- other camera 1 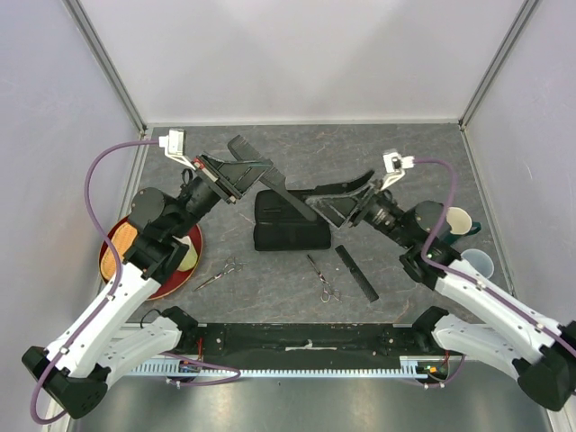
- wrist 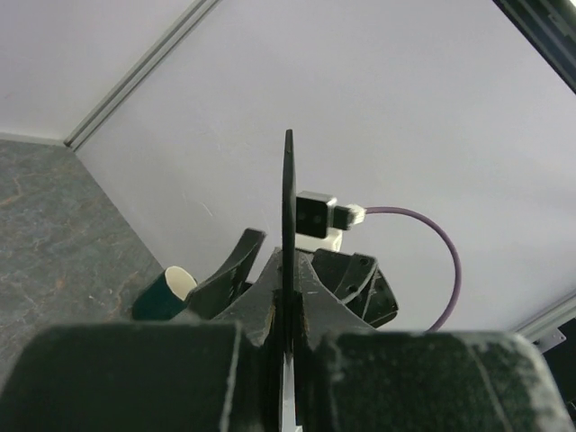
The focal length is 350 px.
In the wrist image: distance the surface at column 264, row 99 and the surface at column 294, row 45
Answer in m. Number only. 0.14
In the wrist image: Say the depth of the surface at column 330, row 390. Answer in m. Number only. 0.03
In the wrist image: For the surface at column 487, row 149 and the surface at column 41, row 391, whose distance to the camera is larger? surface at column 487, row 149
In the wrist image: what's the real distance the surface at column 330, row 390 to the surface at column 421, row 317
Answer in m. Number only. 0.86
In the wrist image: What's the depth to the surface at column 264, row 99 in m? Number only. 0.82
